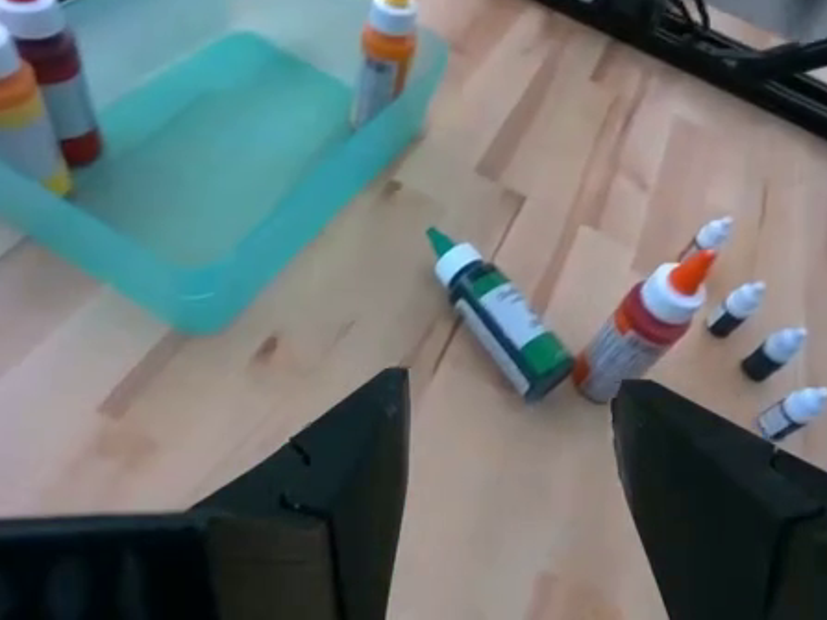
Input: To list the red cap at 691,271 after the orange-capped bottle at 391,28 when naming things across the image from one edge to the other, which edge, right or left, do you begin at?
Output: Left.
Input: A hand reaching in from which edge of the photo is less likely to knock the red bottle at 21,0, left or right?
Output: Right.
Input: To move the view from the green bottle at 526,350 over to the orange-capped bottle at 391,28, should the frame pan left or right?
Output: Left.
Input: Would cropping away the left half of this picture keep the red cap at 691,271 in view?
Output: Yes.
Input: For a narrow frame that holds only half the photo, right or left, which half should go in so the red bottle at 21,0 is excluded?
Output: Right.
